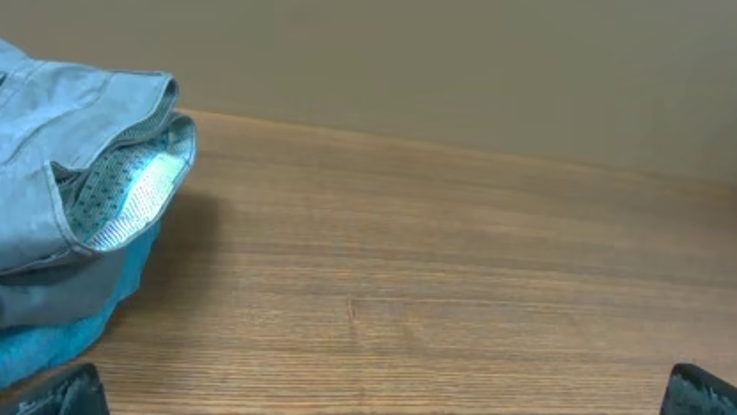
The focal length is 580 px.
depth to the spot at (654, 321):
0.440 metres.
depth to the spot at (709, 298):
0.486 metres.
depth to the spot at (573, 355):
0.386 metres.
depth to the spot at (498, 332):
0.391 metres.
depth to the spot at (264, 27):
0.556 metres.
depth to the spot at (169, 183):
0.340 metres.
